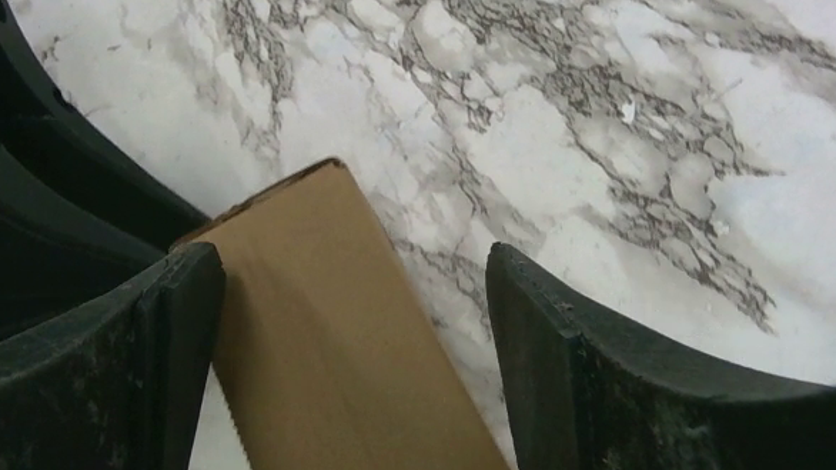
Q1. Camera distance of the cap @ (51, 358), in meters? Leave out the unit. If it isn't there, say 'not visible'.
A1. not visible

